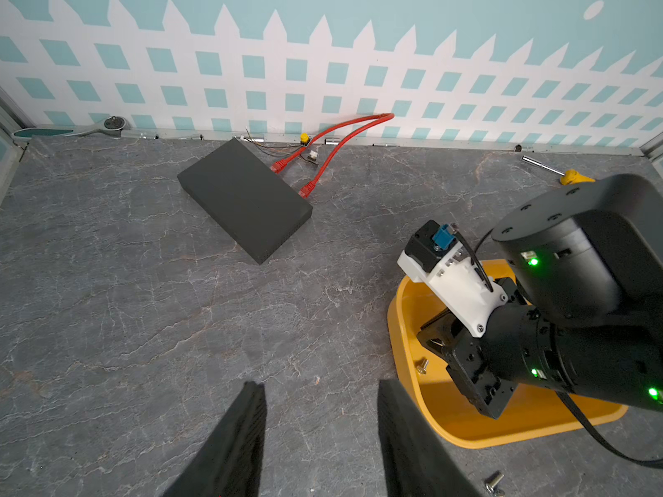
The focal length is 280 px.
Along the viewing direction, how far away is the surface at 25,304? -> approx. 11.2 in
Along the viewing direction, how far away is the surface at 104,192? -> approx. 13.9 in
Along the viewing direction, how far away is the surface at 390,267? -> approx. 15.3 in
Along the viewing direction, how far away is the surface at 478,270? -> approx. 9.8 in
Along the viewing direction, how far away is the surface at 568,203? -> approx. 6.3 in
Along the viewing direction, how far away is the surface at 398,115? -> approx. 19.2 in
